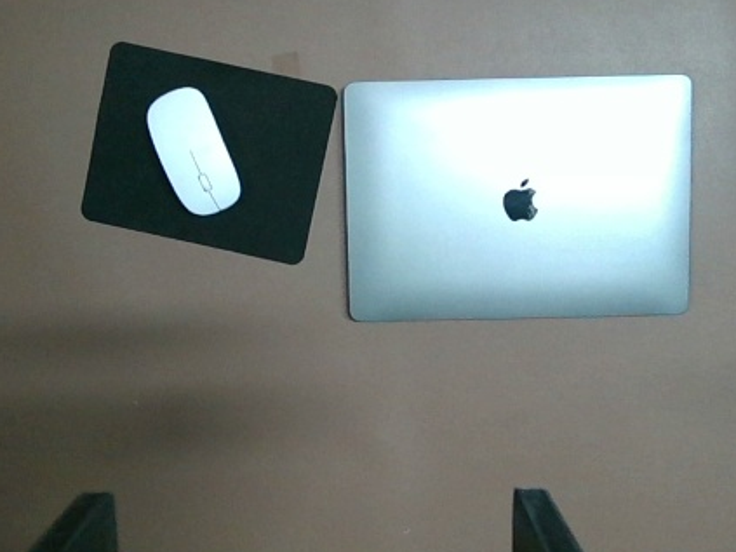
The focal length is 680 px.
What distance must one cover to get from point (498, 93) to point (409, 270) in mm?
173

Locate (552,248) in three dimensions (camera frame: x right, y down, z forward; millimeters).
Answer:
(163, -25, 599)

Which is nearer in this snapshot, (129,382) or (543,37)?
(543,37)

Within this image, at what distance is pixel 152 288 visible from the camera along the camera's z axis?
2.013 feet

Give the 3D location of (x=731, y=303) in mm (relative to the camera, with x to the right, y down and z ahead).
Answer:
(327, 25, 609)

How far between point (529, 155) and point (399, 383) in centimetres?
23.5

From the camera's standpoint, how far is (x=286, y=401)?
2.053ft

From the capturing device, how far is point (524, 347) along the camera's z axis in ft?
2.02

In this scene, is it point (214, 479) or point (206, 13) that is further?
point (214, 479)

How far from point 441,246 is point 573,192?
12.5 centimetres

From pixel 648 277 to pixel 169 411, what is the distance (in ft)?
1.48

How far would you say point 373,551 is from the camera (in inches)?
25.32

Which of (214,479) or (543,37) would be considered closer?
(543,37)

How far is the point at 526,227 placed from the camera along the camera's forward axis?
597 mm

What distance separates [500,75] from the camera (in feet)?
1.92

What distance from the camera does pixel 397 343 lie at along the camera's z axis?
24.30 inches

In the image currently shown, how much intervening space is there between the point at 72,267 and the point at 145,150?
0.417 feet

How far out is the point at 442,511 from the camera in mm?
637

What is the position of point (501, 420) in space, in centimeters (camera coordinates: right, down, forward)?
(12.3, 13.2, 62.5)

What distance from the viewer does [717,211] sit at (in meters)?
0.60

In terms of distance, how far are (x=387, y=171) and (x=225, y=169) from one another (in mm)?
141
